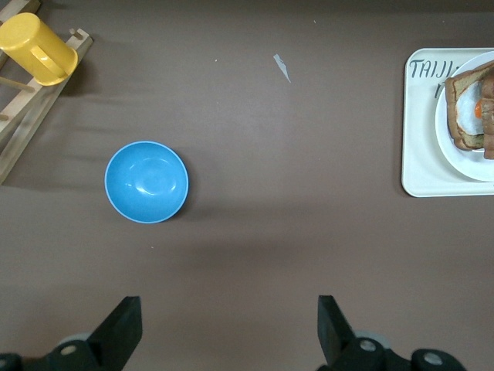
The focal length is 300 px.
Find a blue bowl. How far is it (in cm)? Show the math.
Pixel: (147, 178)
Edge pixels: (105, 182), (187, 182)
Size in pixels = 187 - 105 = 82 px
True size ~ 13.2 cm
Depth = focal length * true size / size in pixels = 300 * 13.2 / 82 = 48.3 cm
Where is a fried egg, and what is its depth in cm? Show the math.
Pixel: (468, 115)
Edge pixels: (468, 88), (470, 134)
Size in pixels = sqrt((470 - 468)**2 + (134 - 88)**2) = 46 px
True size ~ 7.8 cm
Depth = focal length * true size / size in pixels = 300 * 7.8 / 46 = 50.9 cm
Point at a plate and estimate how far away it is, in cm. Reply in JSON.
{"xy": [471, 162], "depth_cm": 55.4}
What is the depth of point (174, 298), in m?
0.559
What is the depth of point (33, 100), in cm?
46.7
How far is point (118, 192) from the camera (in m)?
0.500
